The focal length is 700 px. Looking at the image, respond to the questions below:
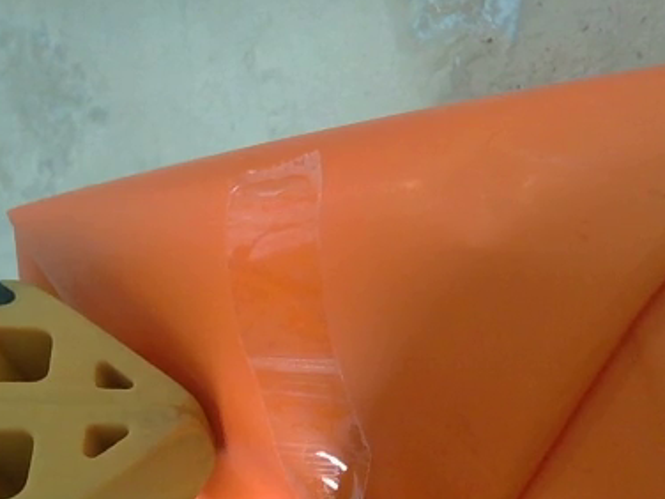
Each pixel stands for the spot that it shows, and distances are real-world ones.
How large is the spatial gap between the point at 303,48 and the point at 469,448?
0.244 m

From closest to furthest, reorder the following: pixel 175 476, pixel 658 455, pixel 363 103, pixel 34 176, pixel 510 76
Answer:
pixel 658 455, pixel 175 476, pixel 510 76, pixel 363 103, pixel 34 176

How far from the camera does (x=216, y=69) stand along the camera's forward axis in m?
0.332

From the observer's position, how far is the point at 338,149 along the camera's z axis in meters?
0.083

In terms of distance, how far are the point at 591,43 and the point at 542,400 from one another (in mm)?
174

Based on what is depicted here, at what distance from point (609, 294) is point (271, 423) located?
5.4cm

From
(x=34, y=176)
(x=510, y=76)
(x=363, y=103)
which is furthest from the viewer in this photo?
(x=34, y=176)

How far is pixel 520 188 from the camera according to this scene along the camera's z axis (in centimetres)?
6.5

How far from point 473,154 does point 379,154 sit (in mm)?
12

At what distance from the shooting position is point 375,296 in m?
0.078

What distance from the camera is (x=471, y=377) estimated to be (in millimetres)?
71

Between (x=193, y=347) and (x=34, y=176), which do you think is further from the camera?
(x=34, y=176)

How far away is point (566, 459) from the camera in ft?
0.217

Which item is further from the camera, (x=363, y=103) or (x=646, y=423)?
(x=363, y=103)

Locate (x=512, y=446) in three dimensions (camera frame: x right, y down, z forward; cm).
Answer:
(1.8, 2.0, 6.9)

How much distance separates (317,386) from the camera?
8.9 centimetres

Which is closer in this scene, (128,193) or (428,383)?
(428,383)

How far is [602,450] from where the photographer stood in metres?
0.063

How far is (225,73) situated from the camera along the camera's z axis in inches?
12.91

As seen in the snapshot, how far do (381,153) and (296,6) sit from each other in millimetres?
233

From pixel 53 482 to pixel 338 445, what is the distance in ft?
0.121

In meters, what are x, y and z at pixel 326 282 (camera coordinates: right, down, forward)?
(-0.001, 0.004, 0.084)

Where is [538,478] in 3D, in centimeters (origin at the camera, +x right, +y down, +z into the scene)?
(2.1, 2.3, 6.9)
